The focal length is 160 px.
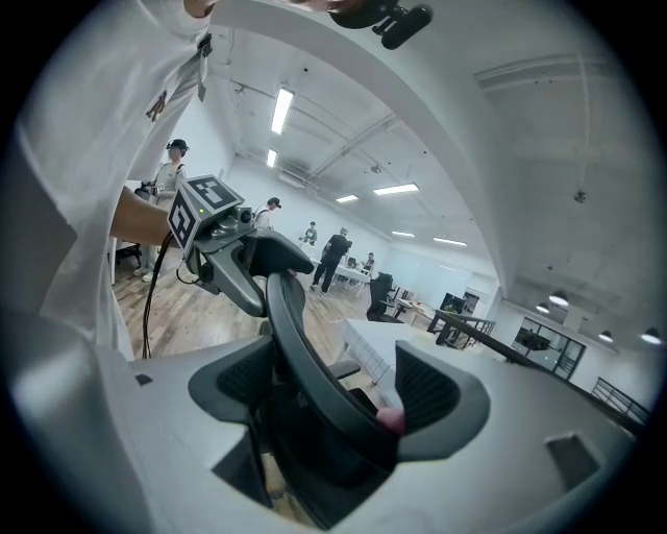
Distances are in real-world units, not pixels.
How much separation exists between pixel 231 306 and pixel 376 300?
2059mm

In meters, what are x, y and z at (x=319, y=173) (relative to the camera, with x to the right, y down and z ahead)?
(-0.533, -3.008, 4.677)

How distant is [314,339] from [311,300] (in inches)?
49.89

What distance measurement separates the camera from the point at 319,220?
5.69m

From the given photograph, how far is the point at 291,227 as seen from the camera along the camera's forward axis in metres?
5.43

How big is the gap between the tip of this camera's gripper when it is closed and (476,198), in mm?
1841

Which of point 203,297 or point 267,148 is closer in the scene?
point 203,297

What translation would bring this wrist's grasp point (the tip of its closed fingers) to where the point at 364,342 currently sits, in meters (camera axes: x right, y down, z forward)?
(0.172, 0.391, 0.745)

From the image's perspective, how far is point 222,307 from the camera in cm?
164.1

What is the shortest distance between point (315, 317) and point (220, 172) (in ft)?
16.70

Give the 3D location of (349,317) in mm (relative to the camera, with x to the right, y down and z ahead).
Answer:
(276, 1029, 3041)

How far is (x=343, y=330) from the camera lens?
1048mm

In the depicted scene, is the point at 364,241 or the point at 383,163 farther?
the point at 364,241

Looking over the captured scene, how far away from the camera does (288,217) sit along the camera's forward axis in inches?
209.72

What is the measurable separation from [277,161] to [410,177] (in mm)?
4116

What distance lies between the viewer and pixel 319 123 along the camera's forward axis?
2474 millimetres

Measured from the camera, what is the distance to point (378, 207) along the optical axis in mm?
6227

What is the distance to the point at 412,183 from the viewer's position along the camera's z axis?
251.0cm

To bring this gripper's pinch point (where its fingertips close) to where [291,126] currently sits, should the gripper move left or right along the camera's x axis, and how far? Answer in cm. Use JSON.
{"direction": "left", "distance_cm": 97.4}

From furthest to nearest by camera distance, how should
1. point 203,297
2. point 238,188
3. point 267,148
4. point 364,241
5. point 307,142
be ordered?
point 364,241, point 238,188, point 267,148, point 307,142, point 203,297

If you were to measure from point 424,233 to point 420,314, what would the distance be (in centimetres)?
417.4

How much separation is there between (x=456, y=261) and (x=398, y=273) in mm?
2160

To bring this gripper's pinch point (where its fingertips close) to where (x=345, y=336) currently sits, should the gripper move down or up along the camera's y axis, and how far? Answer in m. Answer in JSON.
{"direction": "down", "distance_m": 0.428}

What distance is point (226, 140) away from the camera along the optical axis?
307.9 cm

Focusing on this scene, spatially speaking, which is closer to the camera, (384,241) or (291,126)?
(291,126)

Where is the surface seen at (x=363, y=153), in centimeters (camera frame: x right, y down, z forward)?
(65.2, -267.3, 325.7)

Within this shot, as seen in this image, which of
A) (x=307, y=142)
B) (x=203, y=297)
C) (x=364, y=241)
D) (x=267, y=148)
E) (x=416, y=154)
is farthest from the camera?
(x=364, y=241)
